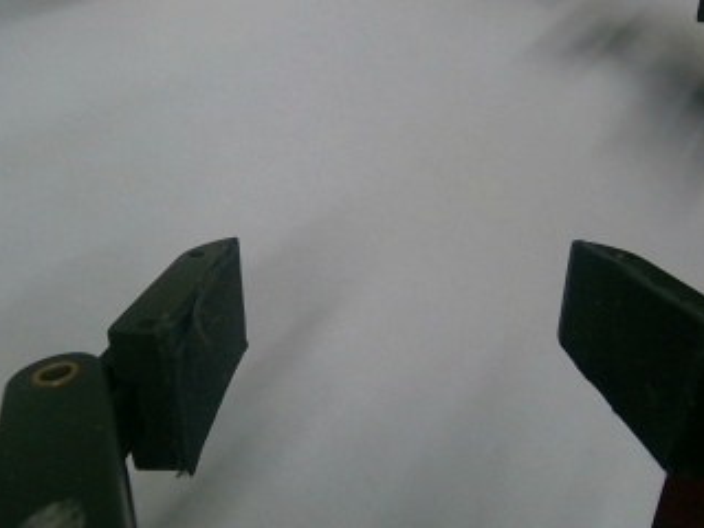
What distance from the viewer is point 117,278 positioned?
0.151 metres

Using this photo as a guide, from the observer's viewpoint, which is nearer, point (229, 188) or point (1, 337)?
point (1, 337)

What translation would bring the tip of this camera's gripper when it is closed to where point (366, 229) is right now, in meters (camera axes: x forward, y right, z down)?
(0.081, -0.005, -0.016)

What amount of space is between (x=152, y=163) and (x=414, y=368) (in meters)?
0.120

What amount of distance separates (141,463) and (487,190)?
0.194 meters

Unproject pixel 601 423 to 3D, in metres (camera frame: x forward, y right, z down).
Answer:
(0.194, 0.102, 0.065)

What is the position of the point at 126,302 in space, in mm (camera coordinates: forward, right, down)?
(148, -70, 12)

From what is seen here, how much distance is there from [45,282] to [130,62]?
3.79 inches

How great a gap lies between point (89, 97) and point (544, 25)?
27.9cm

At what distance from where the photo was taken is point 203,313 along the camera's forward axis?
79 millimetres

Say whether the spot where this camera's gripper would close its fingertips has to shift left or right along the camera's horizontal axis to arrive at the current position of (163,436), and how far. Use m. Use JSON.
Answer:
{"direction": "left", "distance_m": 0.038}

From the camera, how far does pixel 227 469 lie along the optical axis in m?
0.139

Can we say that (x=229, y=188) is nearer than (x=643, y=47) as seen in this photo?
Yes

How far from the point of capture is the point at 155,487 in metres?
0.131

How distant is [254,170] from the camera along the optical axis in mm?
186

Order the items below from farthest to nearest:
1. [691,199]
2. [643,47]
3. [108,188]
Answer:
[643,47]
[691,199]
[108,188]

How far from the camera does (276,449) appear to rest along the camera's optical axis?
0.146 meters

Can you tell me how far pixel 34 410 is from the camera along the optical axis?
2.28 inches

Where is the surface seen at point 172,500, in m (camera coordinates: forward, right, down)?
(0.131, -0.049, 0.065)

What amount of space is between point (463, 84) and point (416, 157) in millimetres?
66

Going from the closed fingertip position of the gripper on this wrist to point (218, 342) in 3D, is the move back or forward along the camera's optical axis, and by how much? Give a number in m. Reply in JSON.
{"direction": "back", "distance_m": 0.026}

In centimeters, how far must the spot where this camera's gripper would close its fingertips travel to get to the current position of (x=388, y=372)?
6.9

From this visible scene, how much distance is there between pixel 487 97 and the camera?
0.257 metres

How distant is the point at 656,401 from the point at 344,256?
4.80 inches

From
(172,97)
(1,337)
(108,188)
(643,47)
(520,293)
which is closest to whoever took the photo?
(1,337)

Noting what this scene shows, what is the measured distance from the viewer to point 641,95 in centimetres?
31.6
